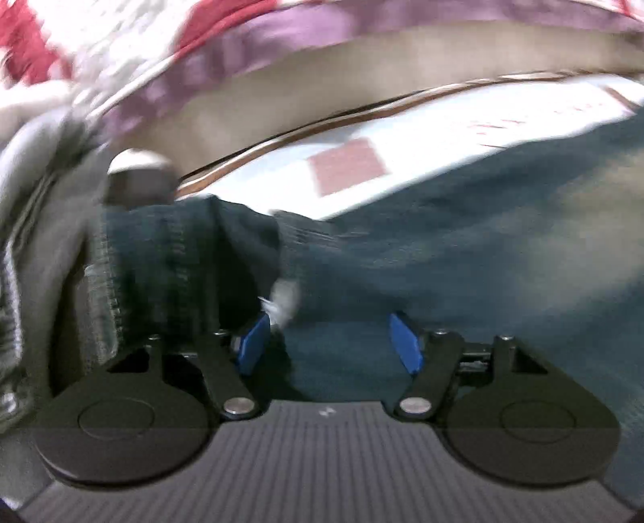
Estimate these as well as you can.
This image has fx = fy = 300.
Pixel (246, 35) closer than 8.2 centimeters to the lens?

No.

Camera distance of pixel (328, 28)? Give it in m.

Roughly 0.21 meters.

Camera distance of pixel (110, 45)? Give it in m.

Roughly 0.20 meters.

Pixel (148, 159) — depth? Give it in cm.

Roughly 29 centimeters.

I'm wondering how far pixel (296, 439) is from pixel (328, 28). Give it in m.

Roughly 0.28 meters.

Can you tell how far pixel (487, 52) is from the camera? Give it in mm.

Roughly 273 millimeters.

